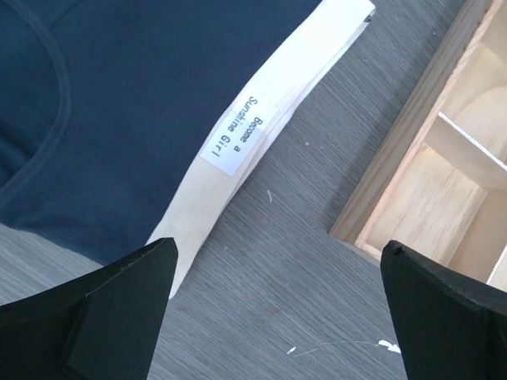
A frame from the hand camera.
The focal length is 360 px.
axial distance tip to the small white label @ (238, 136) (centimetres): 11.8
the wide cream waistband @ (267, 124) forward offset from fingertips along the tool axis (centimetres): 13.1
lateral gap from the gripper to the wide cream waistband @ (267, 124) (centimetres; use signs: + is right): -0.8
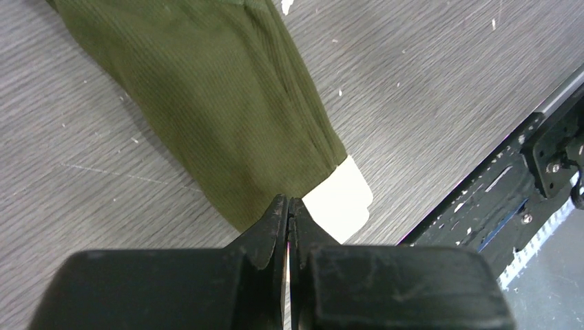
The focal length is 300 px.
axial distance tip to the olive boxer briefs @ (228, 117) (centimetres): 3.3
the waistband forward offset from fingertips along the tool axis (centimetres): 2.0
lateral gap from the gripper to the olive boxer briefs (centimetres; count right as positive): -2.9
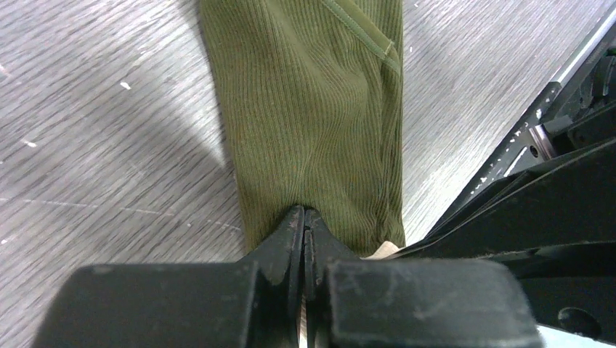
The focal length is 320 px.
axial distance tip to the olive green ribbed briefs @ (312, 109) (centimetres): 2.6
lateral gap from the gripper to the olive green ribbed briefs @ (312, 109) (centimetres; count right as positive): 0.5
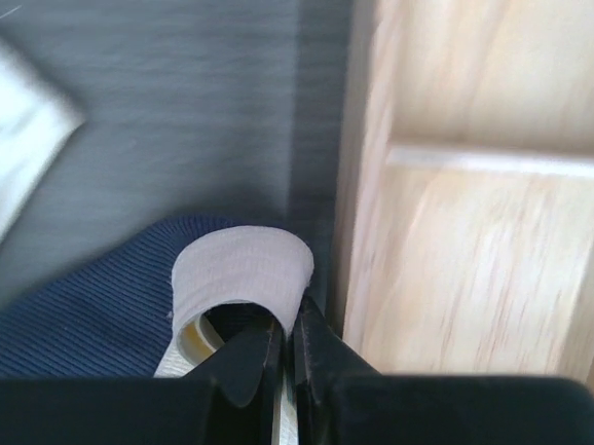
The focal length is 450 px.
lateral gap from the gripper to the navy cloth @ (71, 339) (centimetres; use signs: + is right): -7.2
